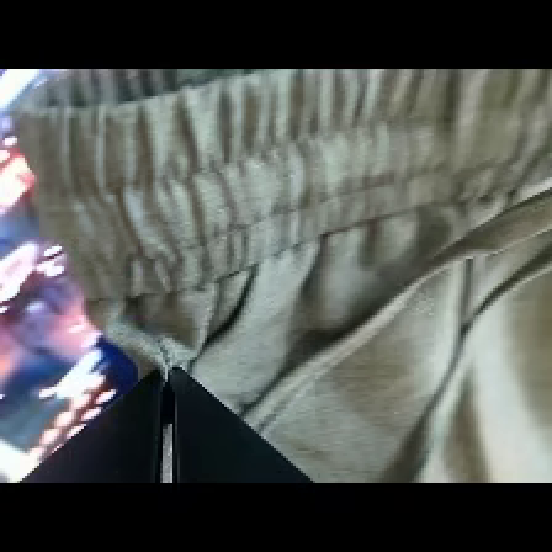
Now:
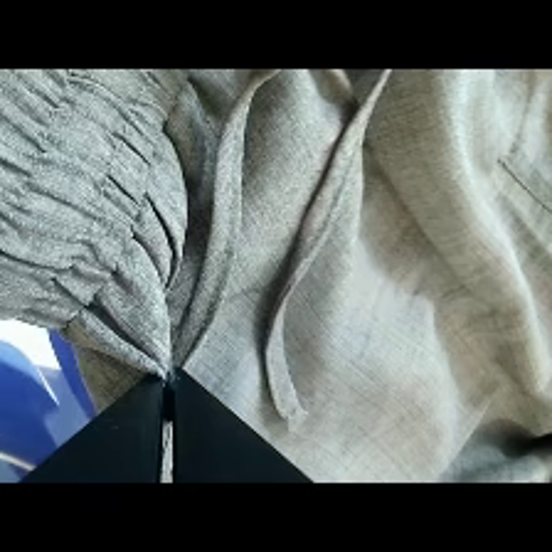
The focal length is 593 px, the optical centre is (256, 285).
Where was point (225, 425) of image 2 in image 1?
on the gripper
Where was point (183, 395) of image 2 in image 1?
on the gripper
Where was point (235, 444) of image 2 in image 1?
on the gripper
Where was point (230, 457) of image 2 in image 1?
on the gripper
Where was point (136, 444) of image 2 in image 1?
on the gripper
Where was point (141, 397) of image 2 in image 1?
on the gripper
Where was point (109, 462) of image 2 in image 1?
on the gripper
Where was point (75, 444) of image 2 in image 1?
on the gripper
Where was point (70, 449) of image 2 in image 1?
on the gripper
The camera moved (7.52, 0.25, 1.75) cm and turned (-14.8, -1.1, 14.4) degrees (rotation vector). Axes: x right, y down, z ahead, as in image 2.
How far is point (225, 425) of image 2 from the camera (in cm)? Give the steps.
In image 1: it moves with the camera, so can't triangulate
Depth by eye ≈ 12.2 cm
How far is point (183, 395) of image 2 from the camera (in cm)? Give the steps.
In image 1: it moves with the camera, so can't triangulate
Depth by eye ≈ 13.8 cm
